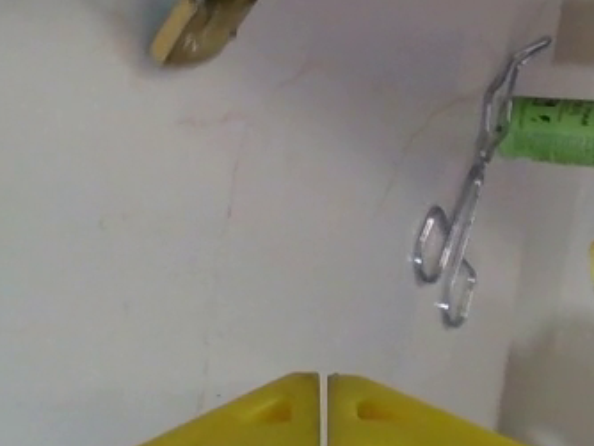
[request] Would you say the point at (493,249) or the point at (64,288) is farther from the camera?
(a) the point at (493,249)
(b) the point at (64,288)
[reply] (a)
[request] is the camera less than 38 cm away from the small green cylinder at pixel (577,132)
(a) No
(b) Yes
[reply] (a)
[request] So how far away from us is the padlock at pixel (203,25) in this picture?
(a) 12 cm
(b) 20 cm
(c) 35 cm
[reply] (b)
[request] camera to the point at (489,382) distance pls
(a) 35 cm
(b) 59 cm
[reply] (b)
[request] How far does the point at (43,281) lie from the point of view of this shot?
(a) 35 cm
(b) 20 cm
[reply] (b)
